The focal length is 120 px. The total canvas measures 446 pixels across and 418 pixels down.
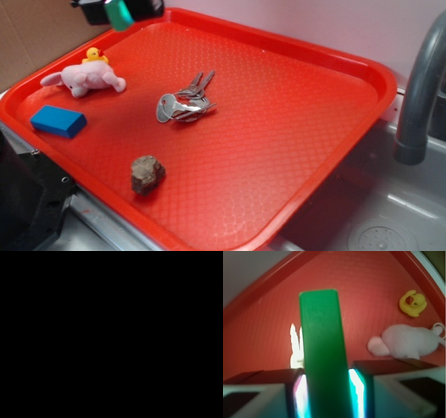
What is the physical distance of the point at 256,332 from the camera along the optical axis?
182 mm

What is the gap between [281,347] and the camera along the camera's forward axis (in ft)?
0.580

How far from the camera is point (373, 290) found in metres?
0.168

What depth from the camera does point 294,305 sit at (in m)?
0.178

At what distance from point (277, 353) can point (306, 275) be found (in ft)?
0.430

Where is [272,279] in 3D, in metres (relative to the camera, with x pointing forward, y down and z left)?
(0.181, -0.092, 0.092)

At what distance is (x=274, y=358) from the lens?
177 millimetres

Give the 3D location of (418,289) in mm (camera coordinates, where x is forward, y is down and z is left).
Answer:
(162, -72, -135)

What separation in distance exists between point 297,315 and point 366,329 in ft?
0.345

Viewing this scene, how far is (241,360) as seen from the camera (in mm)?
182

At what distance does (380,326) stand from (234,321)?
239mm

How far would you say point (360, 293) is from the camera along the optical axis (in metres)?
0.170

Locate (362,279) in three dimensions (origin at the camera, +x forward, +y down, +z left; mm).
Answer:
(171, -86, -51)

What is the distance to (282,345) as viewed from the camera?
0.177 m

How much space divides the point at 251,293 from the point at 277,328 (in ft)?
0.254

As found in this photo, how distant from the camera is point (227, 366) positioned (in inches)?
7.22

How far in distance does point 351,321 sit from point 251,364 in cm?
17.2

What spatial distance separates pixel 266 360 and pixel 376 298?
0.639 feet
